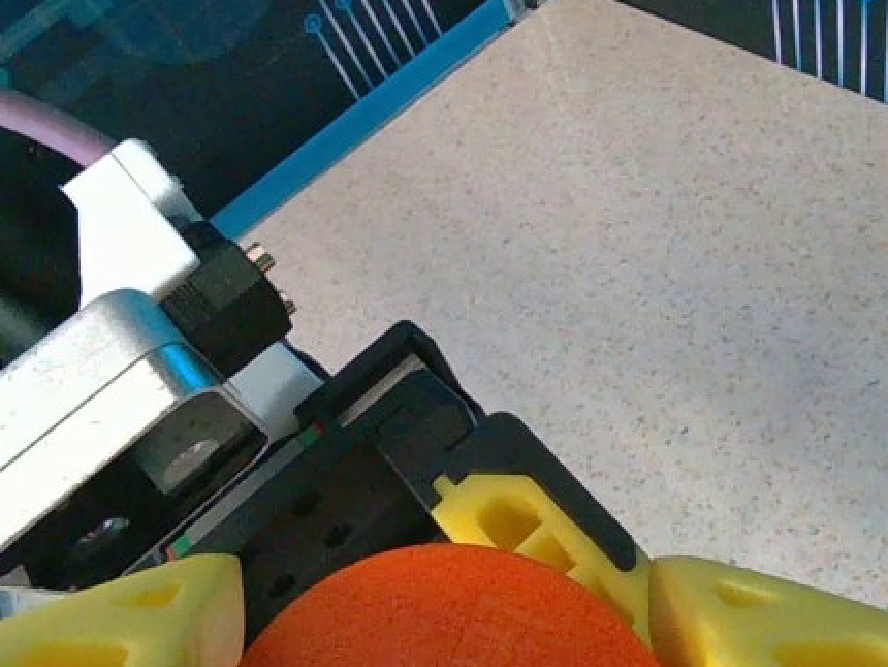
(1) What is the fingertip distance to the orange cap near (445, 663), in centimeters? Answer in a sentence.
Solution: The orange cap near (445, 663) is located 1.9 cm from the end effector's fingertips.
